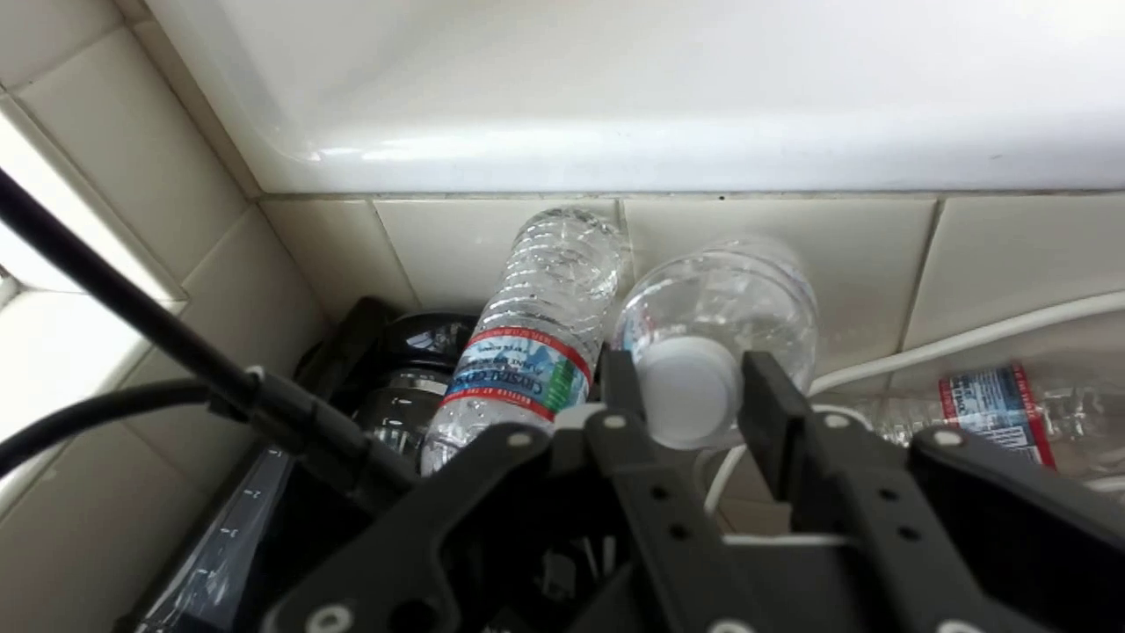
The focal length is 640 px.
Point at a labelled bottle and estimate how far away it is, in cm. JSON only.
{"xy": [525, 367], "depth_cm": 27.7}
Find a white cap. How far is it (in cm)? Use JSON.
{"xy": [689, 372], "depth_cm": 16.3}
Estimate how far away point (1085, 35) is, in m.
0.27
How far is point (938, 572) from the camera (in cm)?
7.8
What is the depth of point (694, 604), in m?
0.07
